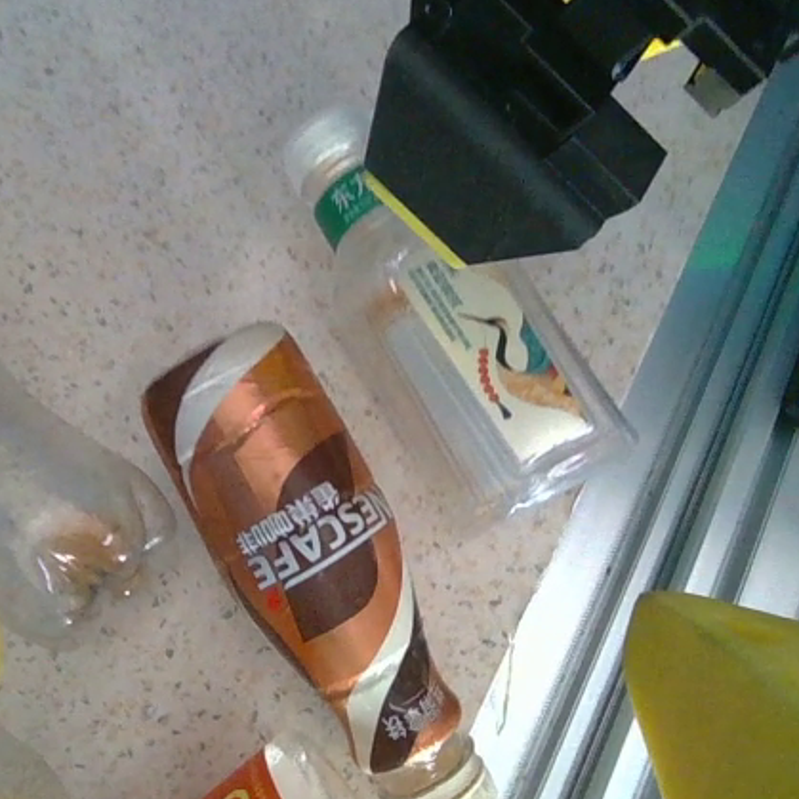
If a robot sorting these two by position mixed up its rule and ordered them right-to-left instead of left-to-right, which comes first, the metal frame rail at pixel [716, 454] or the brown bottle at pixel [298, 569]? the metal frame rail
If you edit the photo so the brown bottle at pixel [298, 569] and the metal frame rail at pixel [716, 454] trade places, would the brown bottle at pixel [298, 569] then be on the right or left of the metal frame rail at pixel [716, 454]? right
